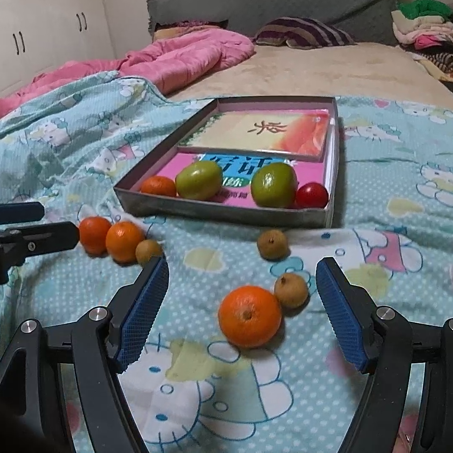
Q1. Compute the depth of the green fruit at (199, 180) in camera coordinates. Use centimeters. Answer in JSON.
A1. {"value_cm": 25.4}

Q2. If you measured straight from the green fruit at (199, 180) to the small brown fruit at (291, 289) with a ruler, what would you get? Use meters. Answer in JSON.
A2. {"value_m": 0.142}

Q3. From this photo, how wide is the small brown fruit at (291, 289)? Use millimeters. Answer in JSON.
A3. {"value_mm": 21}

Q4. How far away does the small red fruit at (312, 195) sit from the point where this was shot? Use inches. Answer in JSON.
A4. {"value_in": 8.6}

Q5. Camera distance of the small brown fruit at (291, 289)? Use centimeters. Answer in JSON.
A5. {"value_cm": 15.8}

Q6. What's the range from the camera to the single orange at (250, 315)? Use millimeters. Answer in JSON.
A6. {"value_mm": 144}

